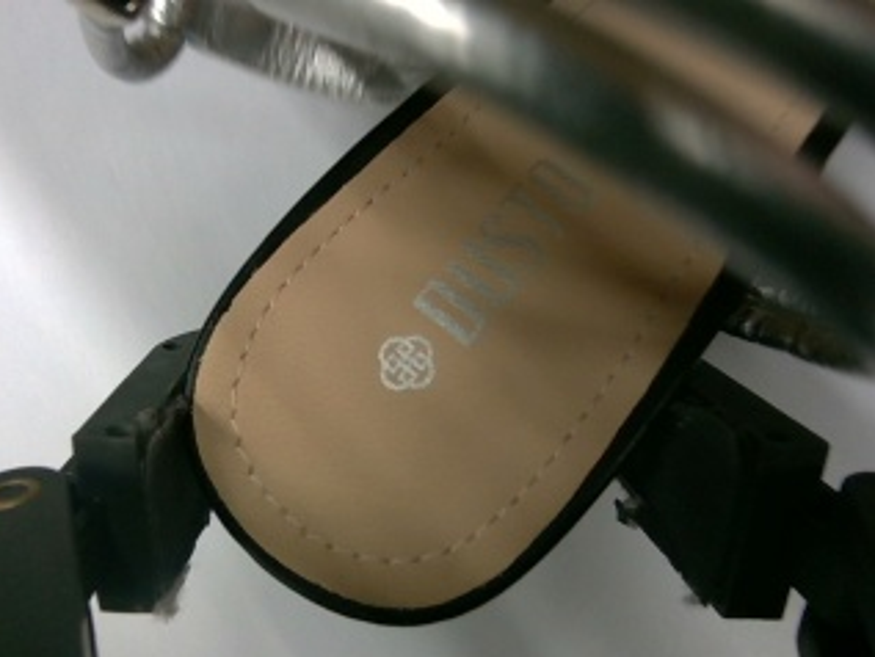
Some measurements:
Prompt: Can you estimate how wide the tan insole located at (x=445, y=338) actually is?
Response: roughly 5 cm

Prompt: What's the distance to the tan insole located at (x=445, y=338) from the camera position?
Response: roughly 8 cm

